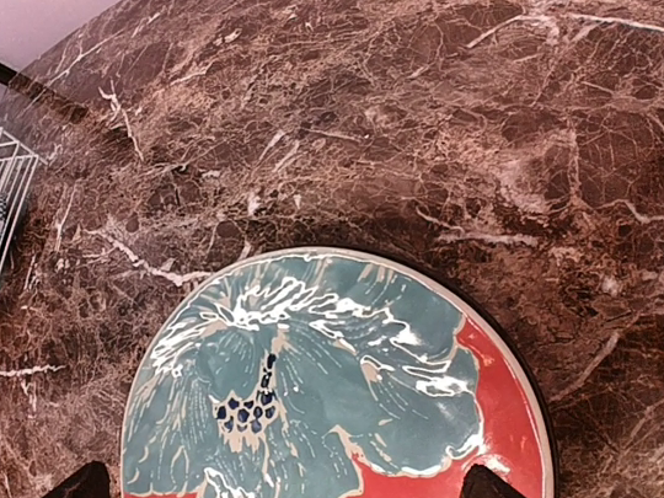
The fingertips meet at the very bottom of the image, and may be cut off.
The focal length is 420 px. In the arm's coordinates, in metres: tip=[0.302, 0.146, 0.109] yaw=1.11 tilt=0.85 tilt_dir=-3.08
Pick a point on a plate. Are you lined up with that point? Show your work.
Plate: at (319, 397)
Where the gripper would land if it went straight down: (383, 451)
Offset right in the picture ≈ -0.029 m
Offset up in the picture ≈ 0.023 m
Picture right, in the arm's axes = (cos(yaw), sin(yaw)) = (cos(1.11), sin(1.11)) = (0.445, 0.896)
Picture up, in the arm's axes = (-sin(yaw), cos(yaw)) = (-0.896, 0.445)
Move = offset right * picture right + offset up * picture up = -0.029 * (0.445, 0.896) + 0.023 * (-0.896, 0.445) = (-0.034, -0.016) m
Goal = tip + move = (0.302, 0.146) + (-0.034, -0.016) = (0.268, 0.130) m
Length of the move = sqrt((-0.034)^2 + (-0.016)^2) = 0.038 m
Lined up (within 0.02 m)? 0.038 >= 0.02, so no
